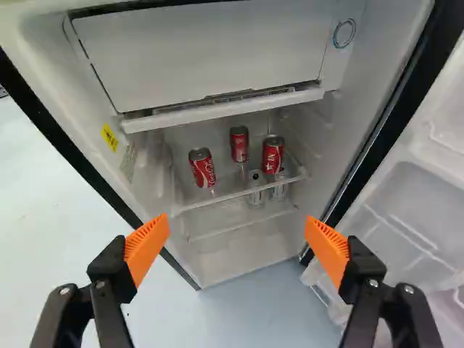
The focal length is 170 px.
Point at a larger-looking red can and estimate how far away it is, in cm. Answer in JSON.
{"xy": [239, 132], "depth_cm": 48.9}
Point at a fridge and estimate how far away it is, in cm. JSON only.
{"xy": [129, 85], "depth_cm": 22.4}
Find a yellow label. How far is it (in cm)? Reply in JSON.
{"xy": [106, 134], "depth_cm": 22.4}
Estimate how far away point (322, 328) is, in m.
0.57
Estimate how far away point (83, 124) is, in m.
0.18
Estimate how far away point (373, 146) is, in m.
0.31
